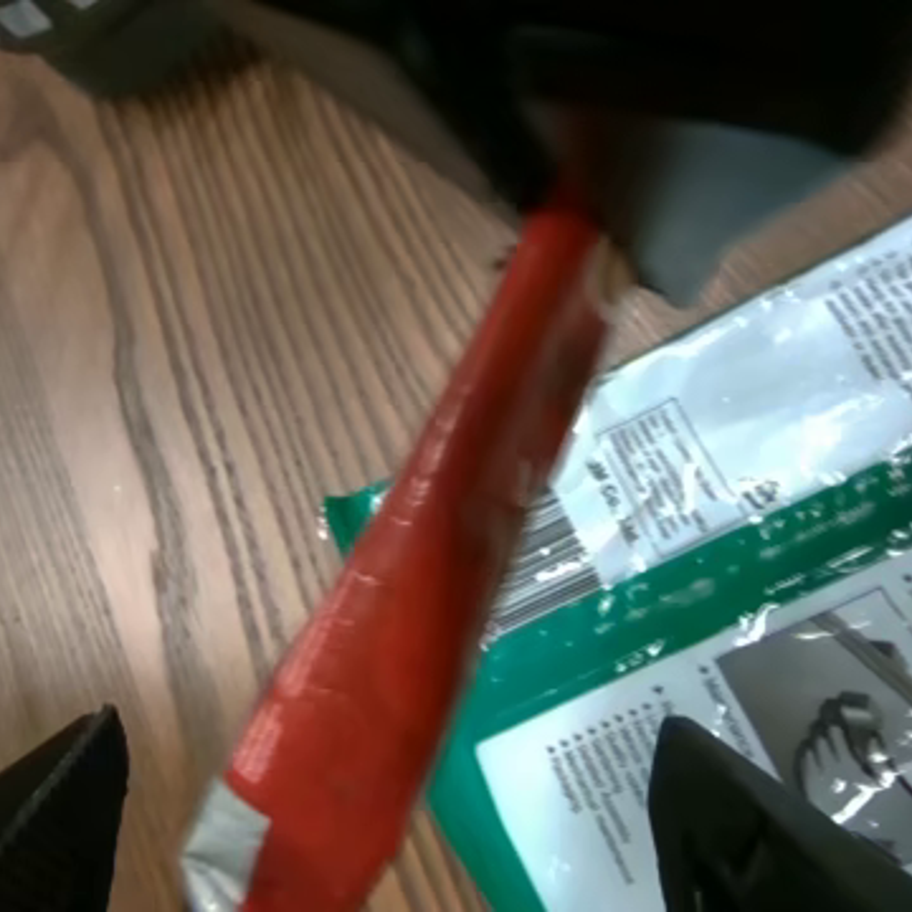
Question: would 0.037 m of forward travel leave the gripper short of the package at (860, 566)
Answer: yes

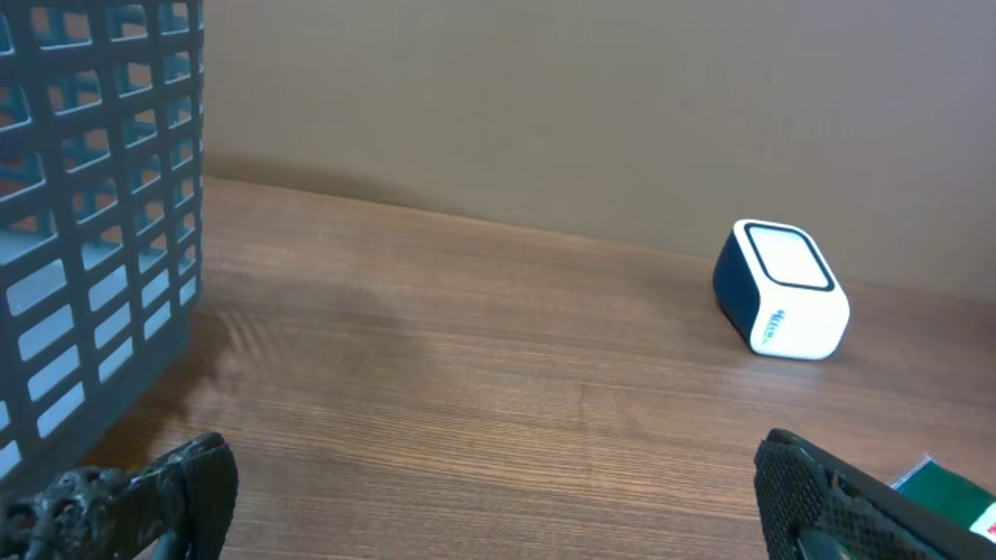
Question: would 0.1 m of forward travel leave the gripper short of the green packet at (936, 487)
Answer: yes

